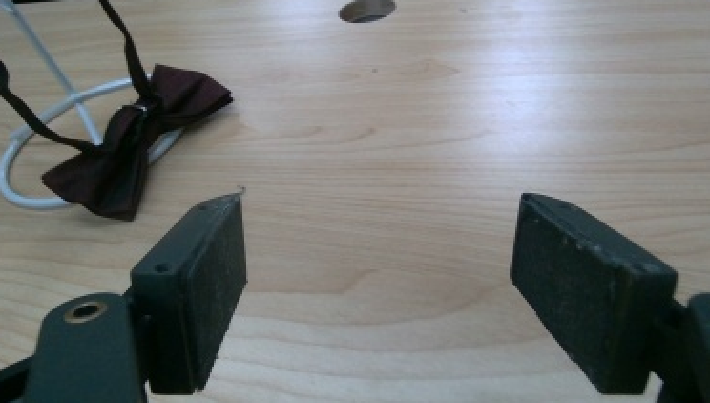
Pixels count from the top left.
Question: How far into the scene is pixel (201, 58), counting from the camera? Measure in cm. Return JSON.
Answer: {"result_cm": 33.7}

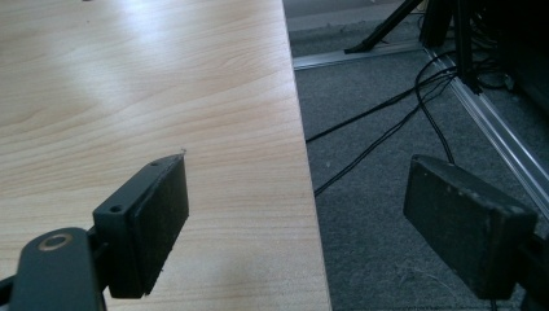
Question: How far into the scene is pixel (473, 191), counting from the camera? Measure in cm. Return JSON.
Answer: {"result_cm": 7.1}

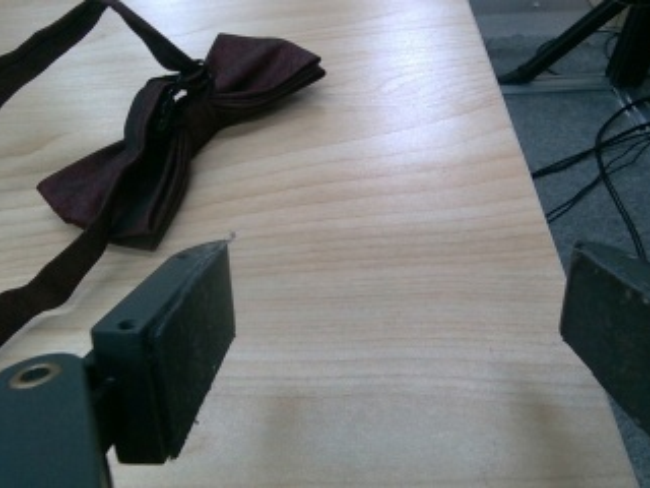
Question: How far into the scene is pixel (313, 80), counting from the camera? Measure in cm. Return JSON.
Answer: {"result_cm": 19.6}

